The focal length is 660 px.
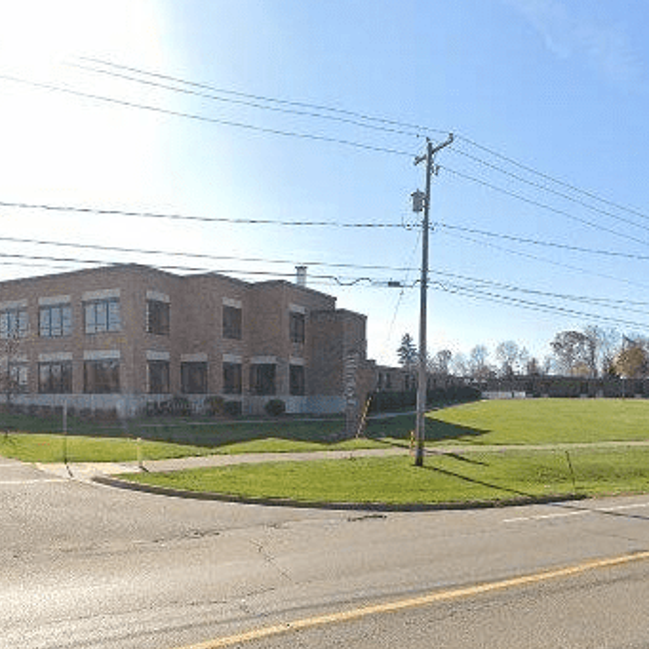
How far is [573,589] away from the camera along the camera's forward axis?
7.69 metres

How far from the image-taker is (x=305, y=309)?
162 feet

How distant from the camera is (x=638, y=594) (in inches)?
297

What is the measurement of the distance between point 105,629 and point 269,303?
135 feet

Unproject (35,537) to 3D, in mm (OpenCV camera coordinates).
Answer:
(-4726, 3490, 10183)

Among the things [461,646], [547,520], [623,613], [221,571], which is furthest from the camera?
[547,520]

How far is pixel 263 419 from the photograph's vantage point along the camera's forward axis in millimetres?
41230

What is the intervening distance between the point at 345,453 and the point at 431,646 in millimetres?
17549

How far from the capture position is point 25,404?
42.8 m

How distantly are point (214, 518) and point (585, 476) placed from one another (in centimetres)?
1425

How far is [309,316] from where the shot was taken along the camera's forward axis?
49.8m

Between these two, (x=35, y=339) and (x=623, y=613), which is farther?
(x=35, y=339)

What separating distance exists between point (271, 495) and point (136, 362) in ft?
86.1

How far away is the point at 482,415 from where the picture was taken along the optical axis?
44979mm

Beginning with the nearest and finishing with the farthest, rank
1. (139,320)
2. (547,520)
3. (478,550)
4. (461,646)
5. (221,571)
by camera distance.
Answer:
(461,646)
(221,571)
(478,550)
(547,520)
(139,320)

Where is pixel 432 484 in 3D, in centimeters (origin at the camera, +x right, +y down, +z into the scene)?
(292, 439, 1760)

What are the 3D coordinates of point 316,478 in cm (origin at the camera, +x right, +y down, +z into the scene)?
(-22, 424, 1754)

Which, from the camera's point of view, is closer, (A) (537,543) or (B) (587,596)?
(B) (587,596)

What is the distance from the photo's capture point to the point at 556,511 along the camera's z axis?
48.1 feet

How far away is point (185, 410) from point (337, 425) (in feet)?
33.3

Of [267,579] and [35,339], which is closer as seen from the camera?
[267,579]

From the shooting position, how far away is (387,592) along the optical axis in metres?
7.31

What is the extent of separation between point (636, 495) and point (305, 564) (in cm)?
1265
